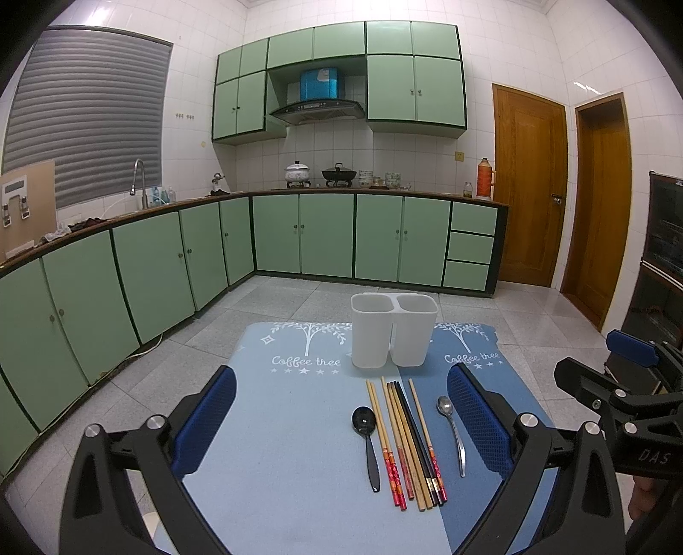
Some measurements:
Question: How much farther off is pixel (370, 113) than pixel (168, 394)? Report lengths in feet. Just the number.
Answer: 2.4

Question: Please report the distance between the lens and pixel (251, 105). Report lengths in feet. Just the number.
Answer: 6.2

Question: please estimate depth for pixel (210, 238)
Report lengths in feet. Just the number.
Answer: 5.6

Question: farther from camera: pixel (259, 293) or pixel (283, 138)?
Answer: pixel (283, 138)

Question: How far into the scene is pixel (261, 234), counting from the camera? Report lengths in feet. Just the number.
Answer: 7.4

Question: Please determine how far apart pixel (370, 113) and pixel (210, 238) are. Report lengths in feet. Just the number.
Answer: 5.1

